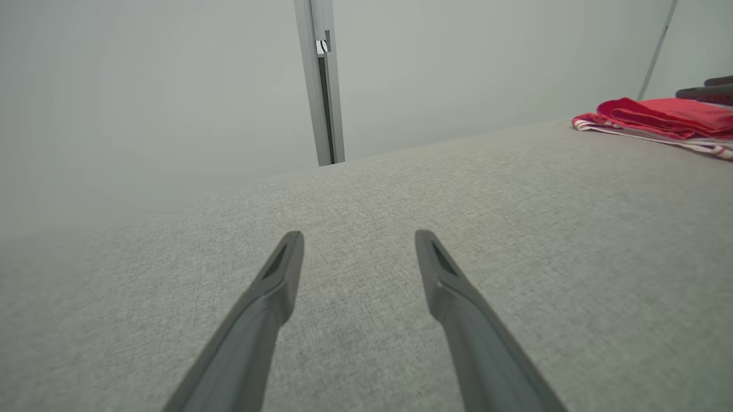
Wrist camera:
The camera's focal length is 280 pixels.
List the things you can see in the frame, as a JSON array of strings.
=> ["two grey gripper fingers", "grey textured surface", "metal post", "pale wall panels", "folded red and white cloth", "dark object on the cloth"]
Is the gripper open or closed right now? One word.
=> Open
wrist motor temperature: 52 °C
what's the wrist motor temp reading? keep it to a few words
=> 52 °C
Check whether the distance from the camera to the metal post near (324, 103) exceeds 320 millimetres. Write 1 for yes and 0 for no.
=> 1
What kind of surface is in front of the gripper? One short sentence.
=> It's a flat, light grey surface with a speckled, fabric-like texture.
